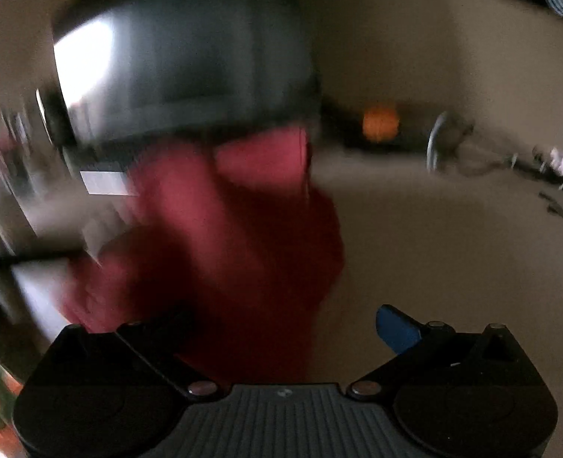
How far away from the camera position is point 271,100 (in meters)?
0.374

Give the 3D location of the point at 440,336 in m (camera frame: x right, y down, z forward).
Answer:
(0.052, 0.035, 0.077)

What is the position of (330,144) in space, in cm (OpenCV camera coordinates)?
(8.4, -14.4, 46.5)

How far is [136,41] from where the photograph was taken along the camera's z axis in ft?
1.230

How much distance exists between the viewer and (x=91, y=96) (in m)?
0.502

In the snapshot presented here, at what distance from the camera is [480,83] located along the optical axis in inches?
11.97

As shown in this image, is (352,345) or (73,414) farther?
(352,345)

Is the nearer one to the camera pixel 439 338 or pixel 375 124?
pixel 439 338

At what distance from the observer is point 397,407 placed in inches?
1.87

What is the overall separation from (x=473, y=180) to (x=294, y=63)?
1.006ft

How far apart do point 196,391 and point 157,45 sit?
50.7 cm

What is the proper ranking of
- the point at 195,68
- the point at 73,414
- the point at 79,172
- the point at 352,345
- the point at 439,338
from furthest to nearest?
the point at 79,172 > the point at 195,68 > the point at 352,345 > the point at 439,338 > the point at 73,414

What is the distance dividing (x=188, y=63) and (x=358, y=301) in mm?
418

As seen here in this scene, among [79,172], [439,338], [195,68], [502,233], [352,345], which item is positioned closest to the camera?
[439,338]

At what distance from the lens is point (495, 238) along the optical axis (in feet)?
0.890

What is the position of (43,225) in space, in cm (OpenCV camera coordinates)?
(-53.1, -1.4, 45.9)

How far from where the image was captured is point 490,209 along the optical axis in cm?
30.5

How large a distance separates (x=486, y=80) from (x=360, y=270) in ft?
1.153

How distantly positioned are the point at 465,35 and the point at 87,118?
31.83 inches

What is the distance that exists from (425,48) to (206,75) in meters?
0.337

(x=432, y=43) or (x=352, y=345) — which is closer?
(x=352, y=345)

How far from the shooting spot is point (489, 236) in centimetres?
27.5

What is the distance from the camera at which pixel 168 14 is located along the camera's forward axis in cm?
32.4
